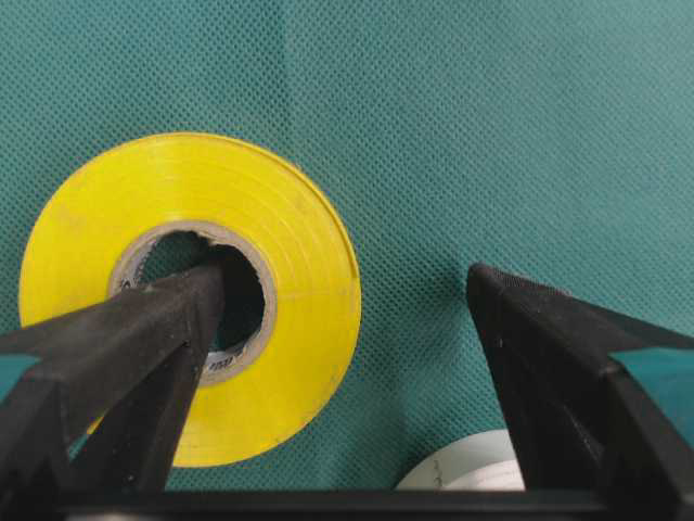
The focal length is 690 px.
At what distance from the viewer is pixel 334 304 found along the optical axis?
5.96 inches

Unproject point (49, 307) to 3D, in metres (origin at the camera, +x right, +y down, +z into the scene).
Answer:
(-0.062, 0.011, 0.149)

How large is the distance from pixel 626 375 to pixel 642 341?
15 mm

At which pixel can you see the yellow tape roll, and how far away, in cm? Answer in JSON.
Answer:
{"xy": [282, 325], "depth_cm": 15.2}

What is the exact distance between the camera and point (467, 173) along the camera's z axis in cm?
17.1

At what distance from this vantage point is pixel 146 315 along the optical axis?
0.124 metres

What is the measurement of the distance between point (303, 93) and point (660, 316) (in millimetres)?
107

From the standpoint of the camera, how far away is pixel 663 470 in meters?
0.084

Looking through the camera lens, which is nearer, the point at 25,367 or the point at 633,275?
the point at 25,367

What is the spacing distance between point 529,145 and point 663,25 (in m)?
0.044

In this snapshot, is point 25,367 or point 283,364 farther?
point 283,364

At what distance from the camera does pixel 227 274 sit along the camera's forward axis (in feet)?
0.550

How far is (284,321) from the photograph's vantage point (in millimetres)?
152

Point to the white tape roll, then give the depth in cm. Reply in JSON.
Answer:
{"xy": [467, 470], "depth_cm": 16.0}

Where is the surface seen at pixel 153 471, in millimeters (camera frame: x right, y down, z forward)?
(-34, 40, 128)

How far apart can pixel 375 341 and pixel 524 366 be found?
0.047 m

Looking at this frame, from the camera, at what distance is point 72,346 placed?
10.7 centimetres

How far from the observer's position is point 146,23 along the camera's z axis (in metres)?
0.164

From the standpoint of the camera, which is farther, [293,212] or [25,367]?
[293,212]
